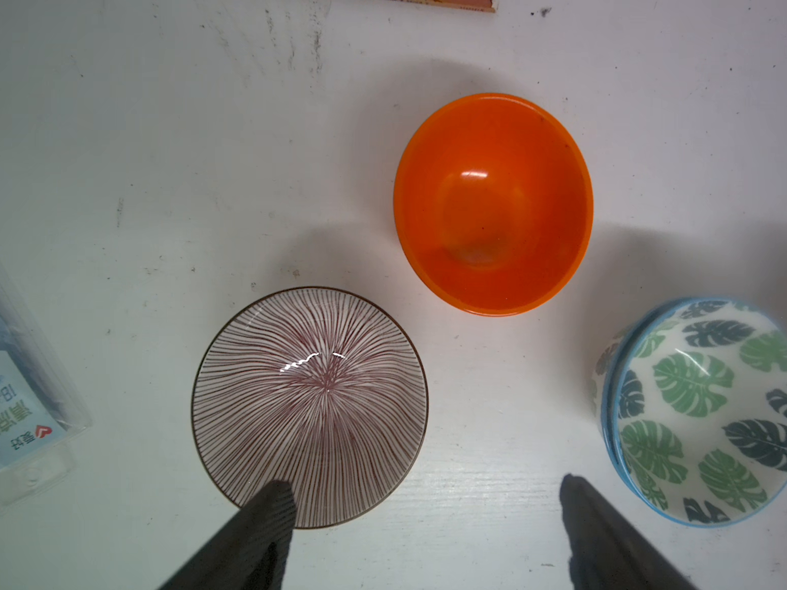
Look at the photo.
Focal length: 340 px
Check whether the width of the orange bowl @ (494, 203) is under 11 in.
Yes
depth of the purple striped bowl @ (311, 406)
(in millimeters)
Around 214 mm
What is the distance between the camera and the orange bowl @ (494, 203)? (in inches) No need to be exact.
Around 9 in
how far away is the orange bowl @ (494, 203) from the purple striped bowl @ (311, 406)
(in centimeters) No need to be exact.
Around 17 cm
